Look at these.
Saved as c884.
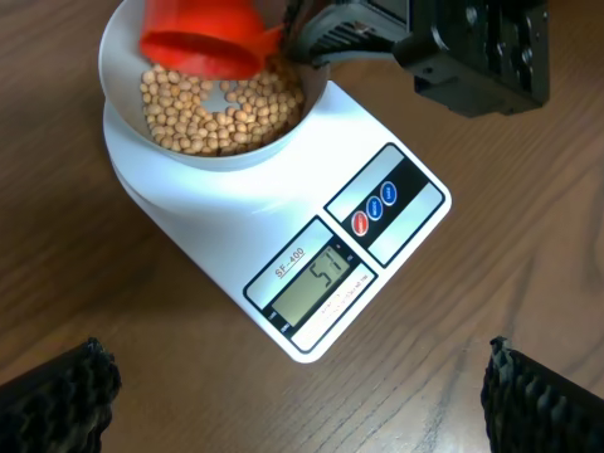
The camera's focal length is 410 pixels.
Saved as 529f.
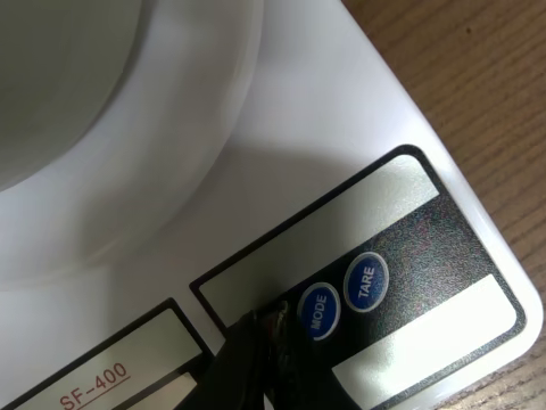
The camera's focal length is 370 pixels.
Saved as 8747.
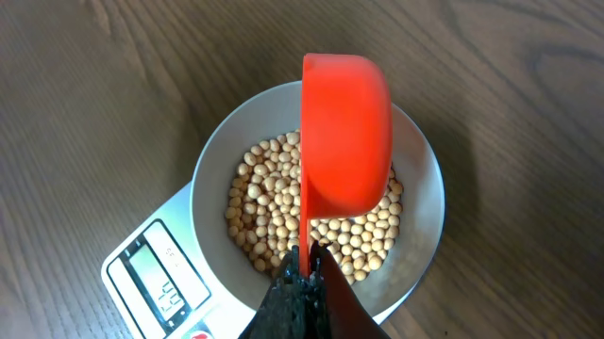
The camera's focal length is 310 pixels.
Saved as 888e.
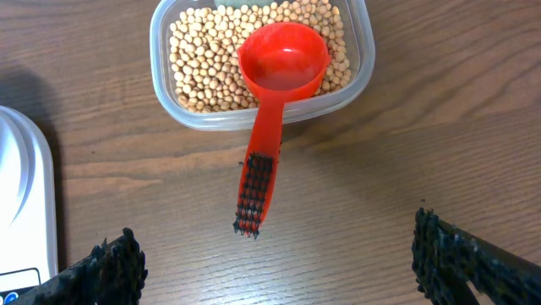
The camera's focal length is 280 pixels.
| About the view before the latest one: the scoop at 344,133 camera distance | 4 inches |
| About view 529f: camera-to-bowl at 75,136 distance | 3 inches |
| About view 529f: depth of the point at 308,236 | 4 inches |
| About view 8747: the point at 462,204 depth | 8 inches |
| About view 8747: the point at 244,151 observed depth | 7 inches |
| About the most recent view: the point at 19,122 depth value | 10 inches |
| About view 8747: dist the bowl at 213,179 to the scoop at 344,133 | 4 inches |
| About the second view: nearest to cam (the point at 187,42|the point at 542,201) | The point at 187,42 |
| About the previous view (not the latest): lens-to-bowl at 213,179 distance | 6 inches |
